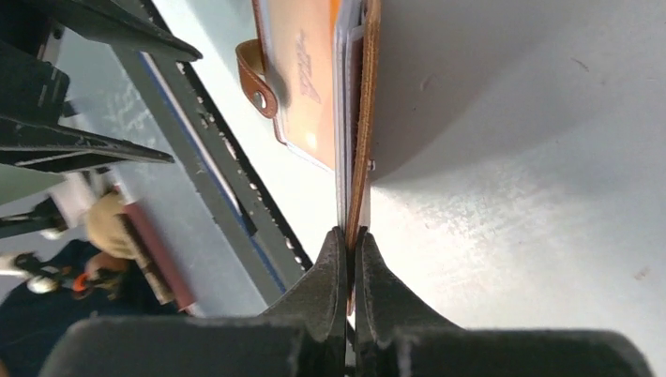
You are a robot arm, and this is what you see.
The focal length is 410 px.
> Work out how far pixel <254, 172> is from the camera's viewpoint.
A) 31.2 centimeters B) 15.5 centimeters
A
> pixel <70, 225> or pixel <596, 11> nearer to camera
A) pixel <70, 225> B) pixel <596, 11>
B
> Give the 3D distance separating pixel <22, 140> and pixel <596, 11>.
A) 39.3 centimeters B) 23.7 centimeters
B
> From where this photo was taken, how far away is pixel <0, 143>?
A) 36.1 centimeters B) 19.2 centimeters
B
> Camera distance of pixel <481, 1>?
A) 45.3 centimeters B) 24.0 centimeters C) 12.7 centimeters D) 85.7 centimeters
C
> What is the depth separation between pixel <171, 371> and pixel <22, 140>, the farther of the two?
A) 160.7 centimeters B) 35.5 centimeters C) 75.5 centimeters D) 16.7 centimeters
D
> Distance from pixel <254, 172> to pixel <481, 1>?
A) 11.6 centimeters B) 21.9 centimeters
B
